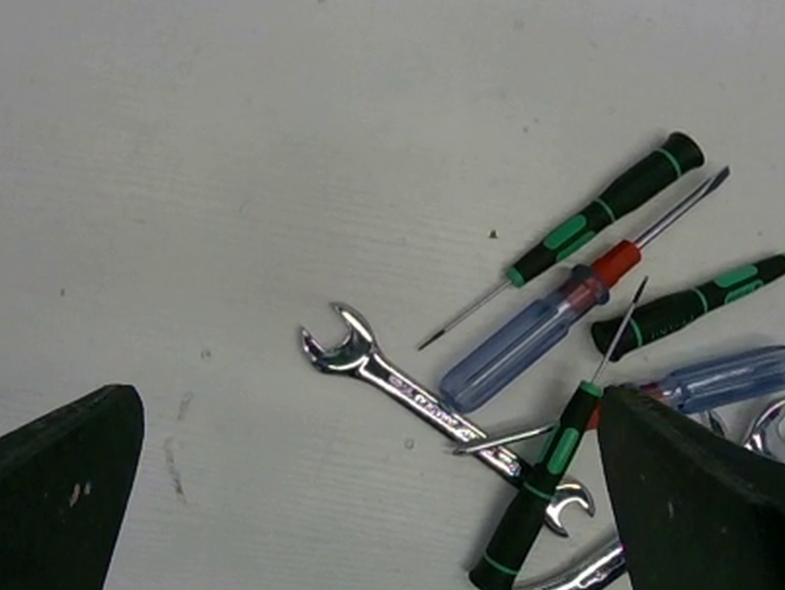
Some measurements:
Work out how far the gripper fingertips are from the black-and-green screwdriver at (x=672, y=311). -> Roughly 21.5 centimeters.
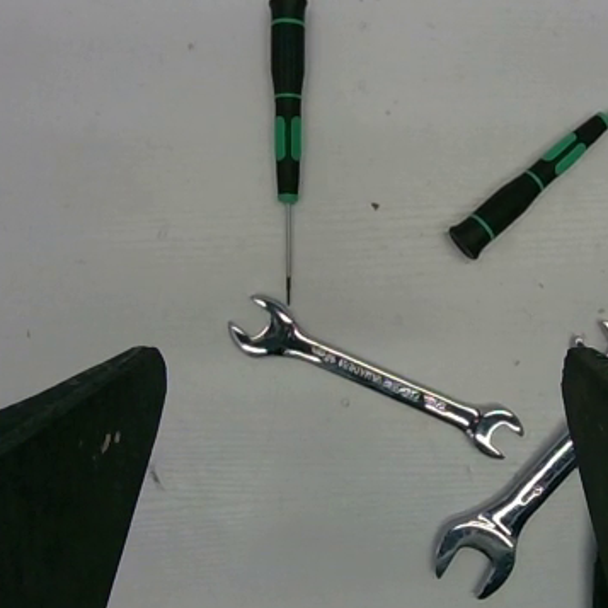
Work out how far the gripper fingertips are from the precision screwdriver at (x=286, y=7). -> Roughly 22.4 centimeters.
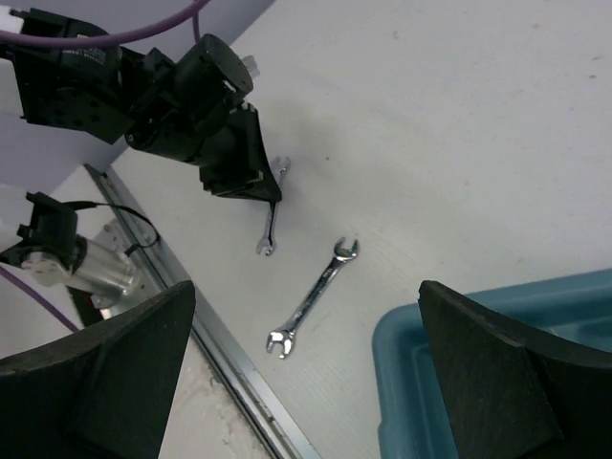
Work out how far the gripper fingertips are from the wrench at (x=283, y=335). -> Roughly 28.3 centimeters.
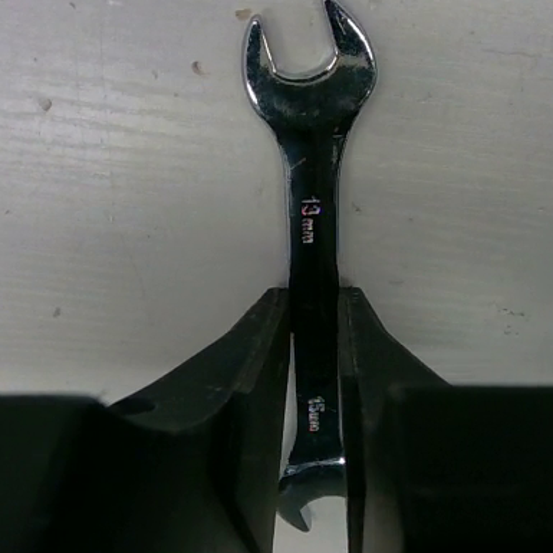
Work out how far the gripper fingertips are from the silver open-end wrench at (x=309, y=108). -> Roughly 5.2 centimeters.
